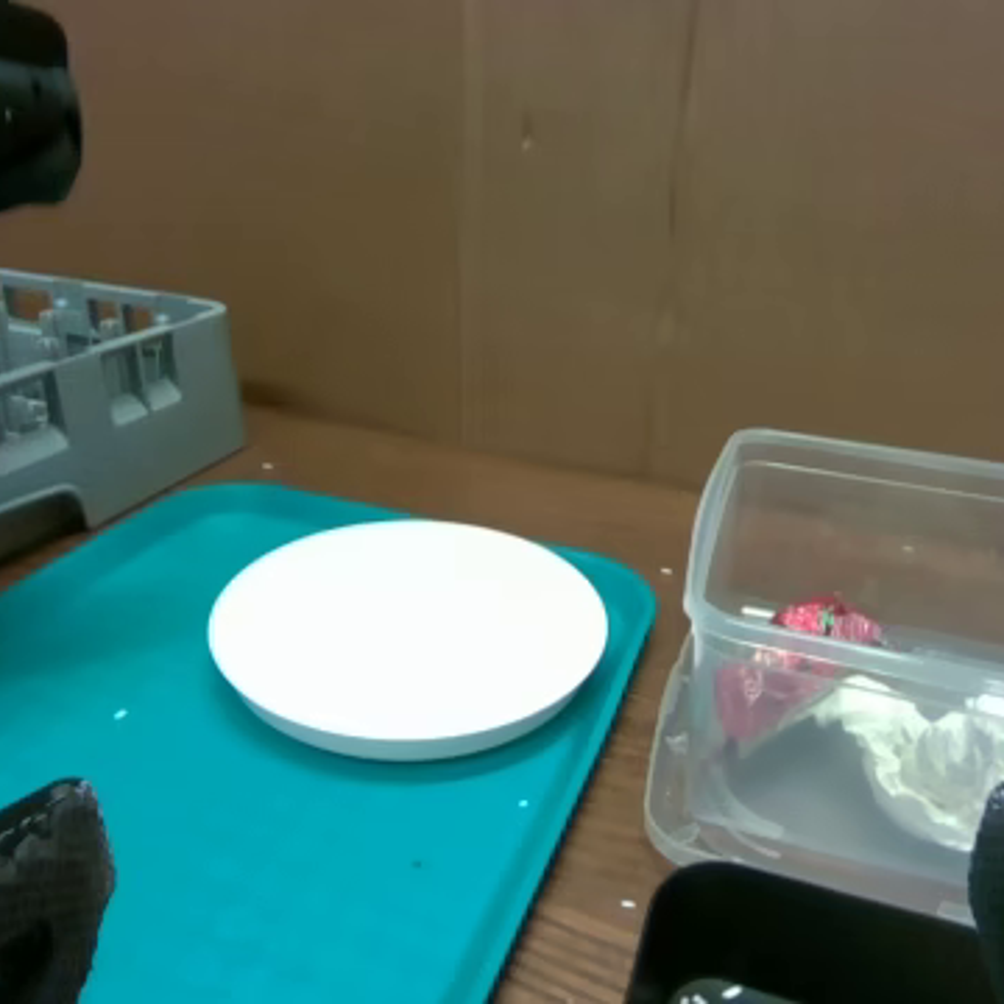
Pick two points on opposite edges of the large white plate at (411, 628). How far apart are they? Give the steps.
Real size ≈ 17.8 cm
Edges: (210, 641), (603, 641)
Size in the image = 603 − 210 = 393 px
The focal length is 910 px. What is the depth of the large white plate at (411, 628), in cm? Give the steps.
Distance from the camera = focal length × real size ÷ size in the image = 910 × 17.8 ÷ 393 = 41.2 cm
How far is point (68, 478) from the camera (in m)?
0.53
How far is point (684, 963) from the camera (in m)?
0.29
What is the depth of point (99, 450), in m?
0.55
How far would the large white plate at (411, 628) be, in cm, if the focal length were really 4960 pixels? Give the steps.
Distance from the camera = focal length × real size ÷ size in the image = 4960 × 17.8 ÷ 393 = 224.7 cm
